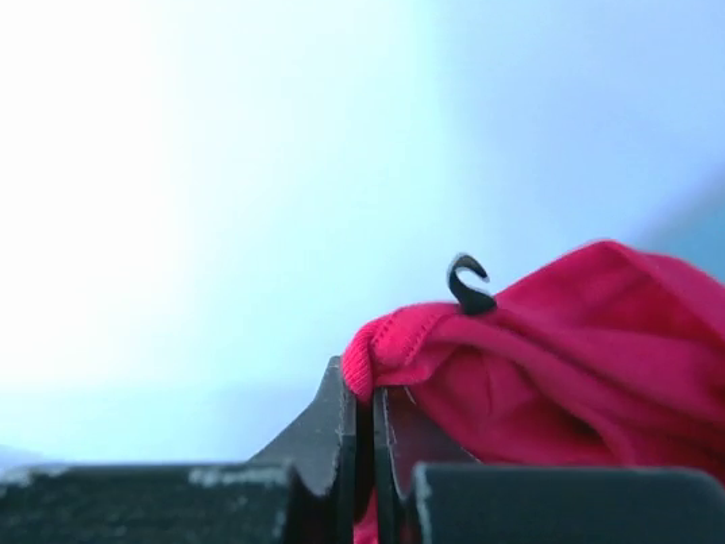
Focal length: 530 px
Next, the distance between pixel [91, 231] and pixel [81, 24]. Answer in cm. about 22.5cm
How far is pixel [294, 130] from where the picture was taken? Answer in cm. about 51.8cm
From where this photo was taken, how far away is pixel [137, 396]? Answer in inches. about 32.0in
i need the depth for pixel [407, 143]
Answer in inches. about 21.1in
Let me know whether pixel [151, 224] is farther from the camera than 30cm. yes
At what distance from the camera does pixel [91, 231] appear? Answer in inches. about 23.0in
